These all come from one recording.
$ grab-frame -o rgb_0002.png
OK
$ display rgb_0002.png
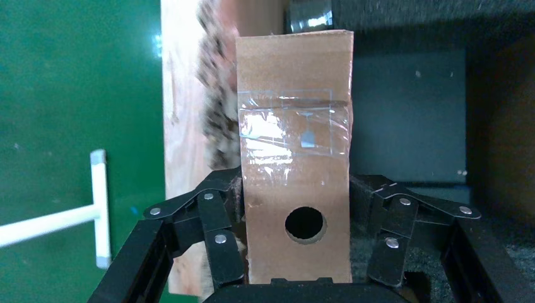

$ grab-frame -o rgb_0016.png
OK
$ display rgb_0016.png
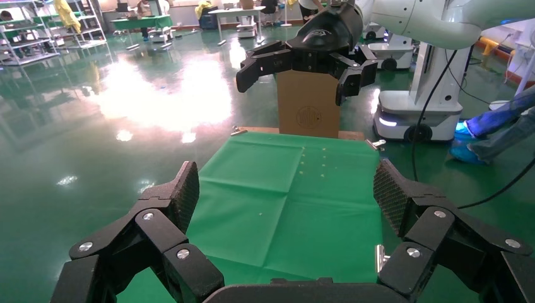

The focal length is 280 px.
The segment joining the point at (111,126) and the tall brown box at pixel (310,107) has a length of 2186mm.
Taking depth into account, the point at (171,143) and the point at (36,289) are 1439mm apart.
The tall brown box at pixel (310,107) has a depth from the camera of 1876mm.
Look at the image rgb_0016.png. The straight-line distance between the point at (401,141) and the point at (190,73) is 3119mm.
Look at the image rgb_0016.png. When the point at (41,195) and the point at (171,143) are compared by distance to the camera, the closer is the point at (41,195).
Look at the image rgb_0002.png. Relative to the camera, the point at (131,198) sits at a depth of 446mm.
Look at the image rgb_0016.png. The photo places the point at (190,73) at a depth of 4129mm.
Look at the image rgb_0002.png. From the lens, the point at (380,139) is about 382mm away.
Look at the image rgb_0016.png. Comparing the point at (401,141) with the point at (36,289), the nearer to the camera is the point at (36,289).
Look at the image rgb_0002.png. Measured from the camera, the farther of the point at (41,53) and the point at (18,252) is the point at (18,252).
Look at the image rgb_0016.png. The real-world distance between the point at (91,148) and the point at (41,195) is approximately 639mm.
